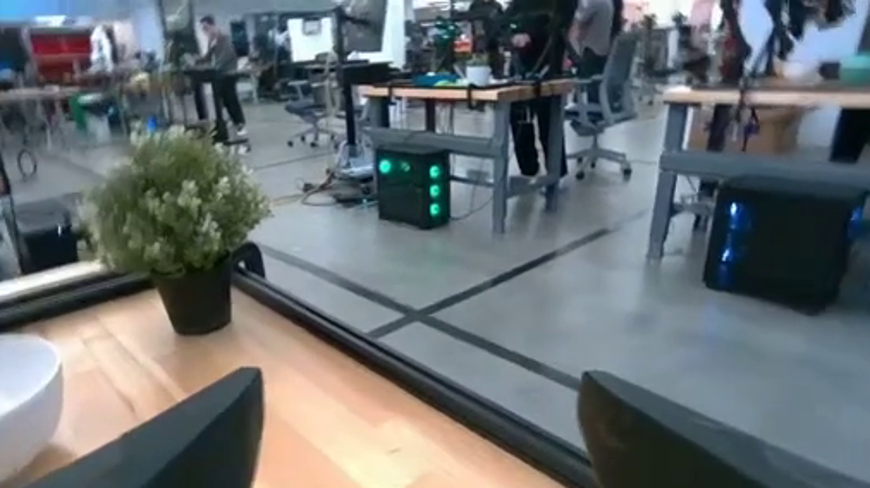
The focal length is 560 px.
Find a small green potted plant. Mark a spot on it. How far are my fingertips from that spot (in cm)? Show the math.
Where the fingertips would meet: at (426, 403), depth ≈ 10.9 cm
Small green potted plant: at (177, 207), depth ≈ 52.7 cm
Forward = object depth - fingertip depth = 52.7 - 10.9 = 41.8 cm
Right of the fingertips ≈ -19.5 cm
Down from the fingertips ≈ -11.4 cm
Total distance = sqrt(forward^2 + right^2 + down^2) = sqrt(41.8^2 + (-19.5)^2 + (-11.4)^2) = 47.5 cm
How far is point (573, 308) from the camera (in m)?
2.467
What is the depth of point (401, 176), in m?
3.627
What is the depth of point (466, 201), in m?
3.937
